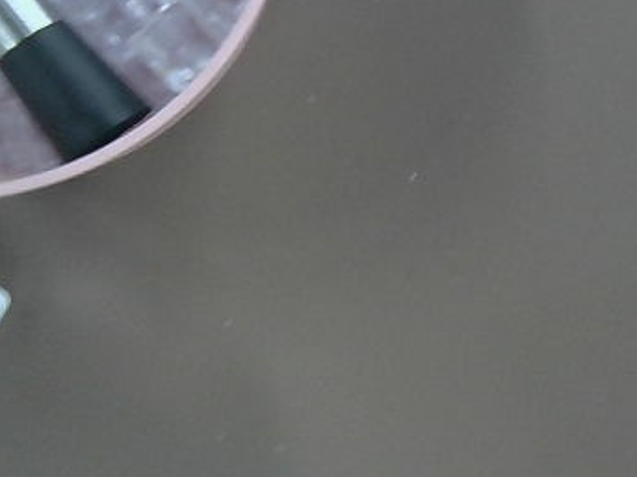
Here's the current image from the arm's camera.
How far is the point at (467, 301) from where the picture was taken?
I'd estimate 33.3 centimeters.
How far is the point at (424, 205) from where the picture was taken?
I'd estimate 33.4 centimeters.
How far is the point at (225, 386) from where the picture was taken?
I'd estimate 33.9 centimeters.
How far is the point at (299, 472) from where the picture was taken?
I'd estimate 33.7 centimeters.
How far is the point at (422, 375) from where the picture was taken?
I'd estimate 33.4 centimeters.
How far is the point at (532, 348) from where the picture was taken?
I'd estimate 33.2 centimeters.
